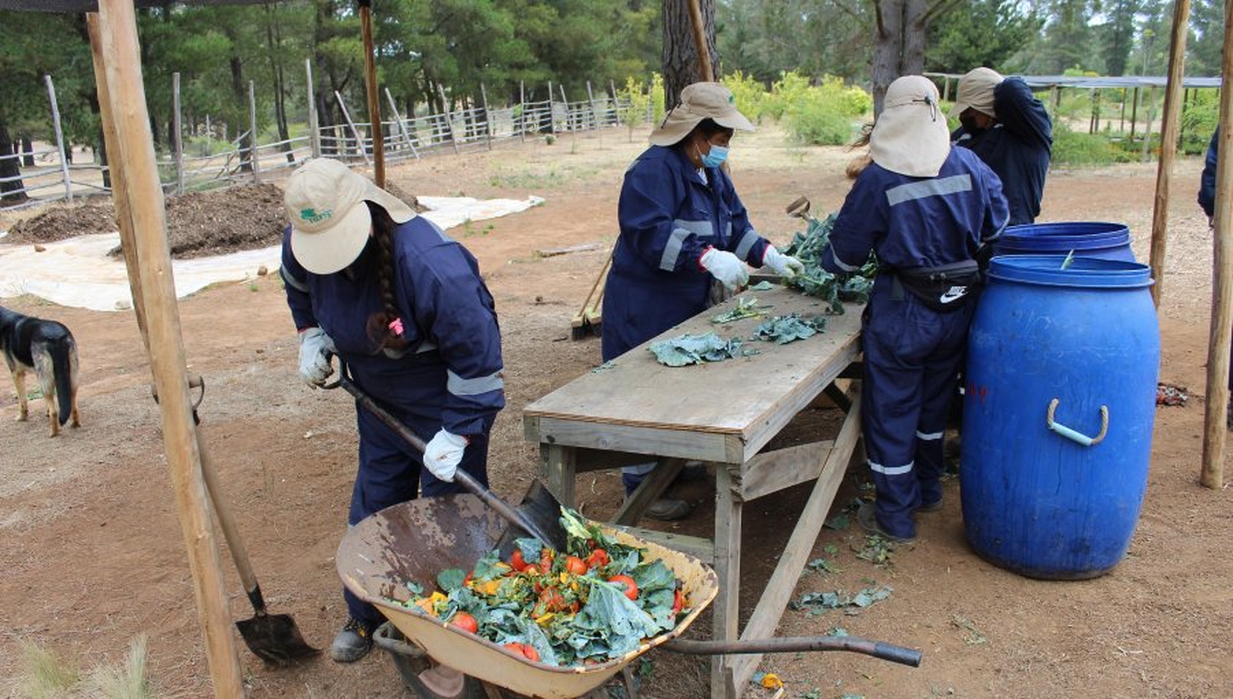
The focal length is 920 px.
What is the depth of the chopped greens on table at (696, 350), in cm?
369.7
